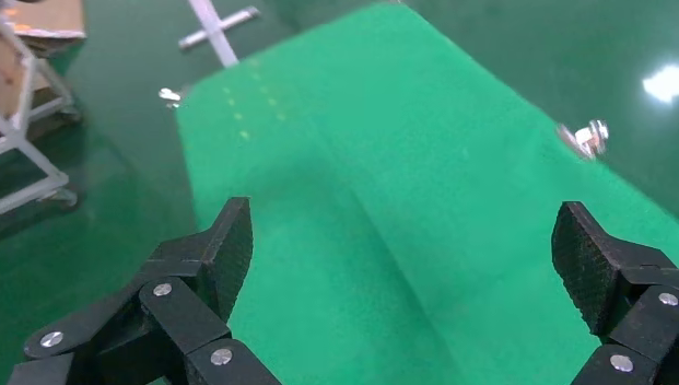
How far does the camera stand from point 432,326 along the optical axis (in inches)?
24.11

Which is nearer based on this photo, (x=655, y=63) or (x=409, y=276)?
(x=409, y=276)

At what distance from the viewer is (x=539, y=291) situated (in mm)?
588

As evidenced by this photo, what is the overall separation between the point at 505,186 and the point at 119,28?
337.3 cm

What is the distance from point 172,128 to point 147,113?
27.7 cm

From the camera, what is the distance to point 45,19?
11.168ft

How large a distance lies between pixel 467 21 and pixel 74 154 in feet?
6.87

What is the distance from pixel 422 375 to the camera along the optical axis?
57.5cm

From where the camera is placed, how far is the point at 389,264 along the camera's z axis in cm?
69.9

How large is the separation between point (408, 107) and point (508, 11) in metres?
1.80

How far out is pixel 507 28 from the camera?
7.498 ft

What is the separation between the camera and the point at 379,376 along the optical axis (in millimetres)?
593

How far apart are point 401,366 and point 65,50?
3647mm

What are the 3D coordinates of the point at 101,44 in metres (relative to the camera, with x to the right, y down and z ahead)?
(-1.587, -0.994, 3.293)

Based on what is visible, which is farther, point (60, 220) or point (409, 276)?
point (60, 220)

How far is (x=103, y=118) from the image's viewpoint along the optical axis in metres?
2.60

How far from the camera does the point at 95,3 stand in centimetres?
387.2

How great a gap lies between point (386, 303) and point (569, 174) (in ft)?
1.09

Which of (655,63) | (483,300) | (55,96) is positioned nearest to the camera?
(483,300)

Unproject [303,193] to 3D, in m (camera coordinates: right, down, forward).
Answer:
(-0.061, 0.001, 0.851)

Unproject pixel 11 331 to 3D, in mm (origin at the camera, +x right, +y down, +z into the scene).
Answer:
(-1161, 496, 1783)

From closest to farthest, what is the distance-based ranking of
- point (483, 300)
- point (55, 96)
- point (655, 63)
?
point (483, 300), point (655, 63), point (55, 96)
